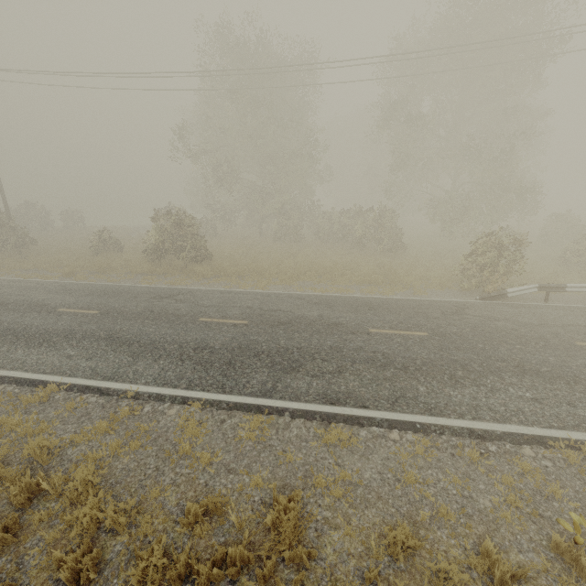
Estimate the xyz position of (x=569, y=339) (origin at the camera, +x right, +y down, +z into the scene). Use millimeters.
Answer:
(8237, 1380, 8742)

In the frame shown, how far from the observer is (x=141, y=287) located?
14070mm

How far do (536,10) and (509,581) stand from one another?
27.7 m

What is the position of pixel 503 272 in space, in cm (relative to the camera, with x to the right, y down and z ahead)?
(872, -85, 1216)

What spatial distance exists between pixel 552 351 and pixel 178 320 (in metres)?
11.5

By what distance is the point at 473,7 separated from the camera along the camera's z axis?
17.8 m

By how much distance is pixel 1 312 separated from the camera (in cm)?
1111

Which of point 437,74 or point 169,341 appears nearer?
point 169,341

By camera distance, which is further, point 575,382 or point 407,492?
point 575,382

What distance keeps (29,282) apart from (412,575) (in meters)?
19.3

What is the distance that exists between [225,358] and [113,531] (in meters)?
4.22

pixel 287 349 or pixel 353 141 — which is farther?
pixel 353 141

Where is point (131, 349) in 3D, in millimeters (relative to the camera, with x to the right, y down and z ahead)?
(-4710, 1641, 8539)

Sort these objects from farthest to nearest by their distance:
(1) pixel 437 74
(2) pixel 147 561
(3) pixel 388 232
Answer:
1. (1) pixel 437 74
2. (3) pixel 388 232
3. (2) pixel 147 561

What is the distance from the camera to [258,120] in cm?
2036

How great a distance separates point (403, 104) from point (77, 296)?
81.0 feet

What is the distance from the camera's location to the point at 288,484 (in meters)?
4.83

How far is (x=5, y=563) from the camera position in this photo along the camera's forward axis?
3.88m

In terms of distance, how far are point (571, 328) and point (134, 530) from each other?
41.5ft

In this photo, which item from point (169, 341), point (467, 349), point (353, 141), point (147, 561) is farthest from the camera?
point (353, 141)

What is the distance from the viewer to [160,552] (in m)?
3.59

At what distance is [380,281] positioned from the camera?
47.4 ft

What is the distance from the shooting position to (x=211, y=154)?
25.6m
